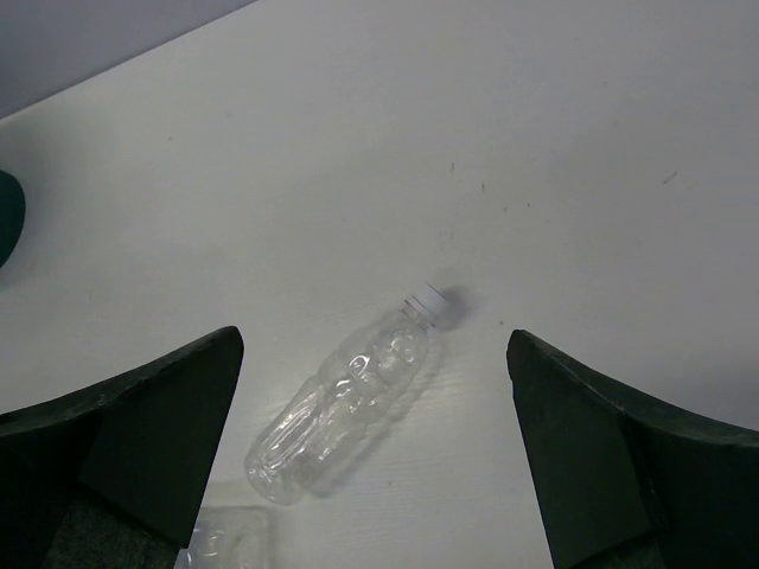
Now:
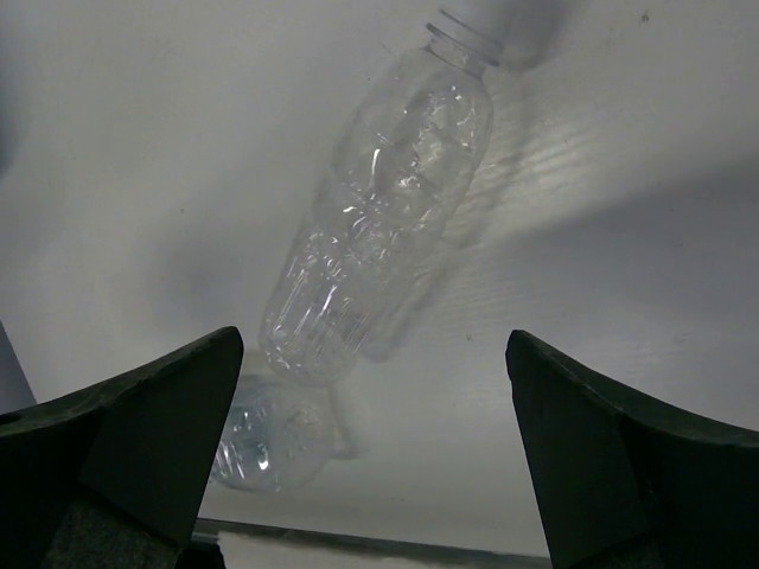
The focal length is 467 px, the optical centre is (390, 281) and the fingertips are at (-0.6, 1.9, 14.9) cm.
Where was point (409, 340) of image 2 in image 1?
[346, 482]
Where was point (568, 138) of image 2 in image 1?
[464, 369]
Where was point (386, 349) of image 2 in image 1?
[328, 488]
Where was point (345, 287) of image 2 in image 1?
[322, 431]
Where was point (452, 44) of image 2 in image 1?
[415, 311]
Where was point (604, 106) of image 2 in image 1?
[482, 357]
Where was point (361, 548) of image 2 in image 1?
out of view
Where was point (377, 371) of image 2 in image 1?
[317, 506]
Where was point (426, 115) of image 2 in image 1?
[389, 342]
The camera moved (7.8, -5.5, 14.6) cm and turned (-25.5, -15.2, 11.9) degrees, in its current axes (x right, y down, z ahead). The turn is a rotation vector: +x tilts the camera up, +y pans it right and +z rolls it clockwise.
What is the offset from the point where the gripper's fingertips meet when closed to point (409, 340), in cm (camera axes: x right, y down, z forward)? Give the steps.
In image 1: (346, 482)
Lens distortion: small
With the camera's turn undone = (346, 482) rotated by (25.5, 15.2, -11.9) degrees = (489, 256)
Parallax in y = 256 - 340 = -84 px
Pixels from centre = 256 - 281 = -25 px
Depth = (focal length * move down - pixels from centre * move ahead) / parallax = (467 * (-5.5) - (-25) * 14.6) / (-84) = (-2568.5 - (-365)) / (-84) = -2203.5 / (-84) = 26.2 cm
Right of the camera = (x - centre x) * depth / focal length = (409 - 390) * 26.2 / 467 = 1.1 cm
Down from the camera = (y - centre y) * depth / focal length = (340 - 281) * 26.2 / 467 = 3.3 cm
From the fingertips = (right, down, depth) - fingertips = (1.1, 3.3, 26.2) - (-0.6, 1.9, 14.9) = (1.7, 1.4, 11.3) cm
Is that point where the fingertips would close? no
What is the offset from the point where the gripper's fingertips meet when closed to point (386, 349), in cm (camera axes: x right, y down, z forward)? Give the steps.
In image 1: (328, 488)
Lens distortion: small
With the camera's turn undone = (328, 488) rotated by (25.5, 15.2, -11.9) degrees = (474, 264)
Parallax in x = 474 - 386 = 88 px
Pixels from centre = 474 - 390 = 84 px
Depth = (focal length * move right - pixels from centre * move ahead) / parallax = (467 * 7.8 - 84 * 14.6) / 88 = (3642.6 - 1226.4) / 88 = 2416.2 / 88 = 27.5 cm
Right of the camera = (x - centre x) * depth / focal length = (386 - 390) * 27.5 / 467 = -0.2 cm
Down from the camera = (y - centre y) * depth / focal length = (349 - 281) * 27.5 / 467 = 4.0 cm
From the fingertips = (right, down, depth) - fingertips = (-0.2, 4.0, 27.5) - (-0.6, 1.9, 14.9) = (0.4, 2.1, 12.6) cm
Is that point where the fingertips would close? no
